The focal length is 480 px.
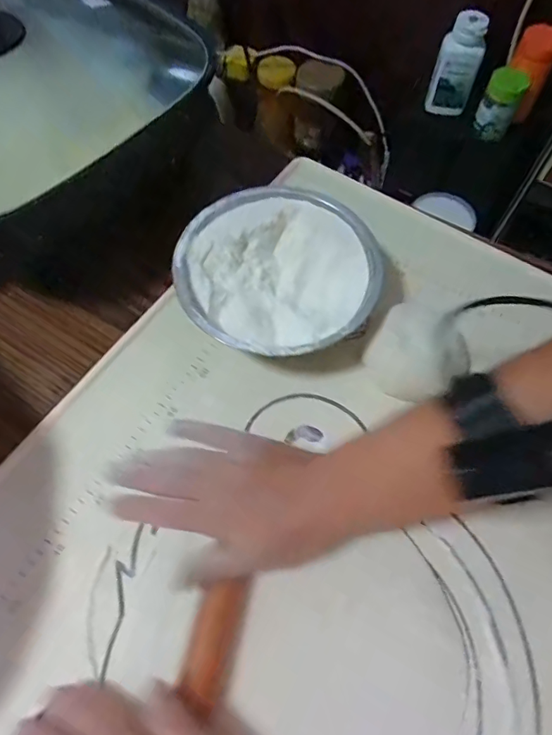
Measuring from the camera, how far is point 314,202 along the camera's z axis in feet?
1.429

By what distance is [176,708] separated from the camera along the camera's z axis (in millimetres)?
281

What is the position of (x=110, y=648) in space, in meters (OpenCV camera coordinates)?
(-0.112, 0.191, 0.325)

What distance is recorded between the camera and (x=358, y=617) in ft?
1.097

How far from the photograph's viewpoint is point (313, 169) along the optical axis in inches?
20.56

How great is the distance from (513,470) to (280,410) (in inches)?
7.69

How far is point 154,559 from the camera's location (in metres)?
0.353

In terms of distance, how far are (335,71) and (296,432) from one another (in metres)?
0.654

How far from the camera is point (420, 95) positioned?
0.697 m

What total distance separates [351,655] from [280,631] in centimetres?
5.1

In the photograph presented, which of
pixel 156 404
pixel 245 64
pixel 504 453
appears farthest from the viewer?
pixel 245 64

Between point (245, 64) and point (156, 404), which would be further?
point (245, 64)

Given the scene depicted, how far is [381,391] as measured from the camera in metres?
0.402

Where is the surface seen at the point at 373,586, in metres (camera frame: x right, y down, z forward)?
(0.070, 0.158, 0.345)

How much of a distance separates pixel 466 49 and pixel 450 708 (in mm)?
684

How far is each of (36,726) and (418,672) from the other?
0.244 meters

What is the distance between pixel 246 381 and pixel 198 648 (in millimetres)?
205

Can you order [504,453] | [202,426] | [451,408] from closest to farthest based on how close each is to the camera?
[504,453]
[451,408]
[202,426]

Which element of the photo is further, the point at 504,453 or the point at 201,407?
the point at 201,407

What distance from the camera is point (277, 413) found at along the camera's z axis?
0.401 m

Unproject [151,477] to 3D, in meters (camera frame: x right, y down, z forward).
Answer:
(-0.087, 0.077, 0.334)

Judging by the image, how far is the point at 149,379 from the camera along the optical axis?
0.412 m

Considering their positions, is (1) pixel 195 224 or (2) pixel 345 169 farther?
(2) pixel 345 169
